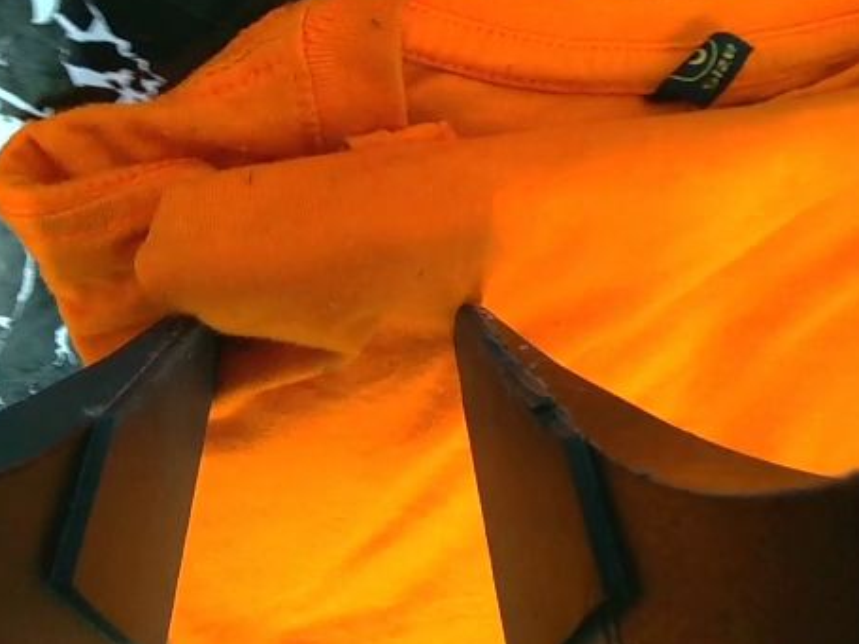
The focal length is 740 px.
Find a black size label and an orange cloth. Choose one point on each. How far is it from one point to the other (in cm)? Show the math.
Black size label: pixel (708, 72), depth ≈ 14.7 cm
Orange cloth: pixel (437, 135), depth ≈ 13.6 cm
Offset in the image plane ≈ 5.8 cm
Depth offset = 14.7 - 13.6 = 1.1 cm
Distance = √(offset in the image plane² + depth offset²) = √(5.8² + 1.1²) = 5.9 cm
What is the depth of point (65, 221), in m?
0.124
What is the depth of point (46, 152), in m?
0.125
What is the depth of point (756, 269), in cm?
16.1
